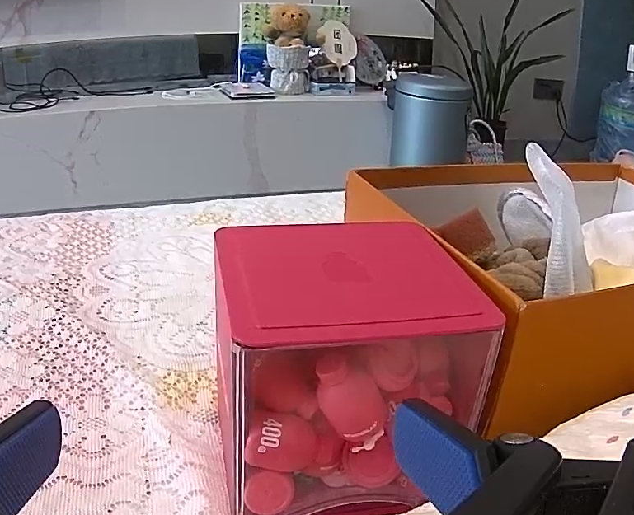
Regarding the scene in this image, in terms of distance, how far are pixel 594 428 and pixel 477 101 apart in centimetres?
199.9

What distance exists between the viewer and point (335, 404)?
247mm

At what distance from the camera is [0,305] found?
0.442m

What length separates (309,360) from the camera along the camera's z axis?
0.236 meters

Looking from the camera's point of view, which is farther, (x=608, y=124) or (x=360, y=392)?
(x=608, y=124)

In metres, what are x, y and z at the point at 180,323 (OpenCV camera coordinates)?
(-0.099, 0.049, 0.443)

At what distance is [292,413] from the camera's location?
9.67 inches

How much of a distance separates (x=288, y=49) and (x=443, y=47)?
660 millimetres

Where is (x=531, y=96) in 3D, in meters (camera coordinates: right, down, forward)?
(0.894, -0.648, 2.363)

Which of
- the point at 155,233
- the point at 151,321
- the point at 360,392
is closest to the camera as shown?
the point at 360,392

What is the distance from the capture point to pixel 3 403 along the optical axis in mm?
339

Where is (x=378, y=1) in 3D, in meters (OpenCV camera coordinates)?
(0.235, -0.879, 1.996)

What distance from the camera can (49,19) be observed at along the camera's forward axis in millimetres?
1668

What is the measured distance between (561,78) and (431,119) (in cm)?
100.6

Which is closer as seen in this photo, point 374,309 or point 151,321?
point 374,309

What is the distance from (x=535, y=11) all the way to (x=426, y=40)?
0.526 meters

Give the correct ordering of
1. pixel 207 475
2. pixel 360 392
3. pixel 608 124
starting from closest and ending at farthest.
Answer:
pixel 360 392
pixel 207 475
pixel 608 124

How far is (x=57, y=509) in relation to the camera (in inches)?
10.53

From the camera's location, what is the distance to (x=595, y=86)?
2.426m

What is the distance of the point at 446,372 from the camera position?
0.252 meters

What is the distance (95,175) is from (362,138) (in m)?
0.830

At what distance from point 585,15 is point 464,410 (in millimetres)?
2513

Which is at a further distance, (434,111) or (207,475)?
(434,111)
